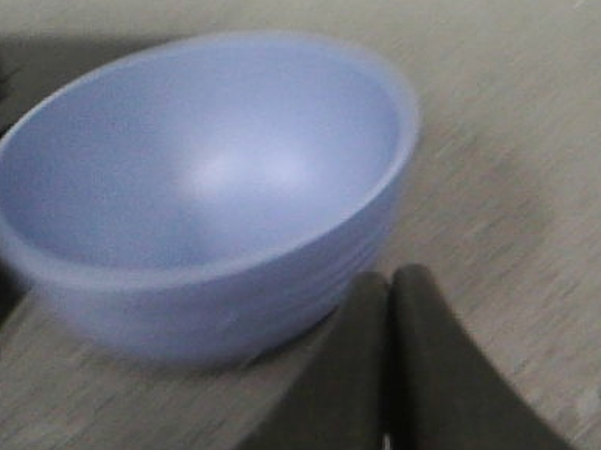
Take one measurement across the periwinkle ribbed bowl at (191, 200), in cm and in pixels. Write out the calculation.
Physical size ≈ 15.2 cm
Opposite edges: (67, 323), (345, 46)
Size in the image = √((345 − 67)² + (323 − 46)²) = 392 px
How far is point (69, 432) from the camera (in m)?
0.260
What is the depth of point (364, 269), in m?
0.261
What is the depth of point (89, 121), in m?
0.312
